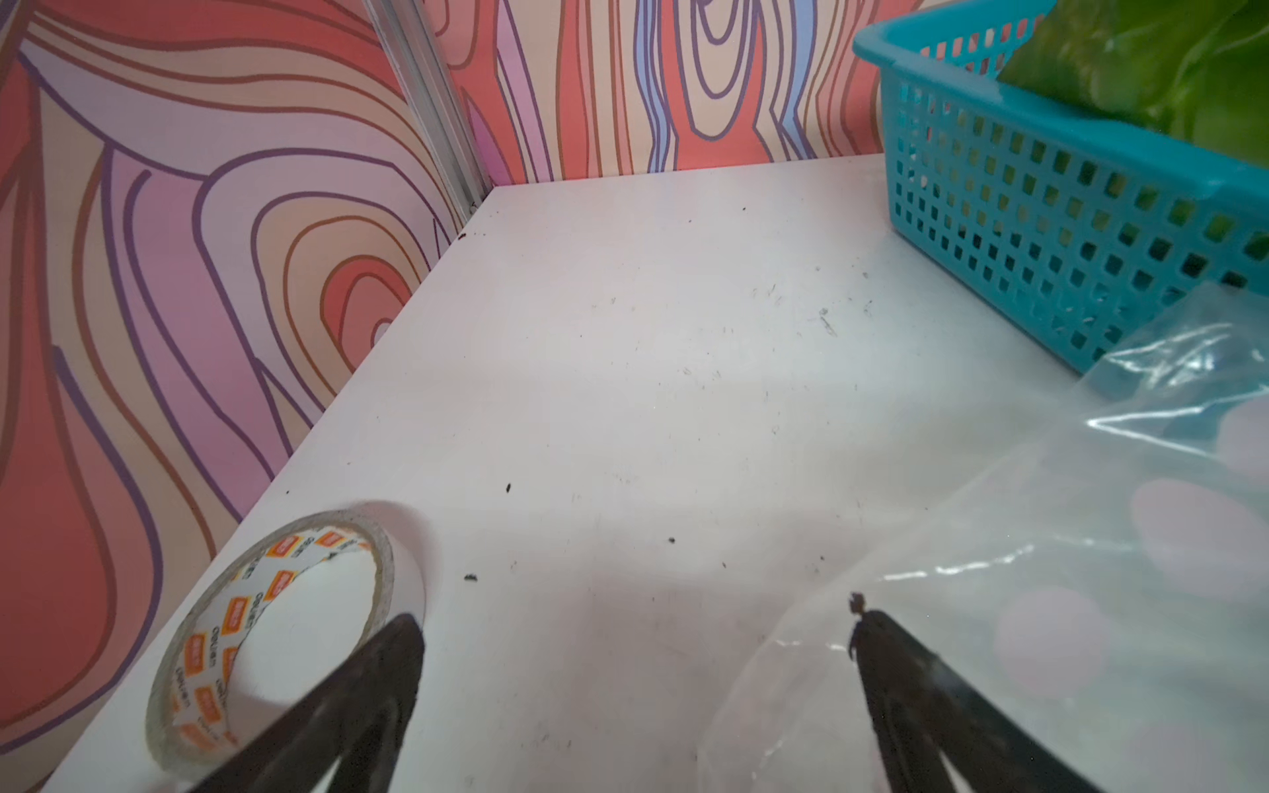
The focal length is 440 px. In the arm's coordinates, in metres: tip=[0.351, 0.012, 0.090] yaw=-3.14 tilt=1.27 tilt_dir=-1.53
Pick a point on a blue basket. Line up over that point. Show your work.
Blue basket: at (1081, 216)
Spot straight below the gripper: (668, 726)
Offset right in the picture ~ 0.175 m
Offset up in the picture ~ 0.134 m
Picture right, in the arm's axes = (cos(yaw), sin(yaw)) = (cos(-3.14), sin(-3.14)) = (-1.000, -0.002)
Picture up, in the arm's axes = (-sin(yaw), cos(yaw)) = (0.002, -1.000)
Move = offset right * picture right + offset up * picture up = 0.175 * (-1.000, -0.002) + 0.134 * (0.002, -1.000) = (-0.175, -0.134) m
Target = tip + move = (0.351, 0.012) + (-0.175, -0.134) = (0.176, -0.122) m
Length of the move = sqrt((-0.175)**2 + (-0.134)**2) = 0.220 m
Already lined up (within 0.02 m)? 0.220 >= 0.02, so no
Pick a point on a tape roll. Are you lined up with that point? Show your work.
Tape roll: at (192, 741)
Spot straight below the gripper: (668, 726)
Offset right in the picture ~ -0.164 m
Offset up in the picture ~ -0.003 m
Picture right, in the arm's axes = (cos(yaw), sin(yaw)) = (cos(-3.14), sin(-3.14)) = (-1.000, -0.002)
Picture up, in the arm's axes = (-sin(yaw), cos(yaw)) = (0.002, -1.000)
Move = offset right * picture right + offset up * picture up = -0.164 * (-1.000, -0.002) + (-0.003) * (0.002, -1.000) = (0.164, 0.003) m
Target = tip + move = (0.351, 0.012) + (0.164, 0.003) = (0.515, 0.015) m
Length of the move = sqrt(0.164**2 + 0.003**2) = 0.164 m
Lined up (within 0.02 m)? 0.164 >= 0.02, so no
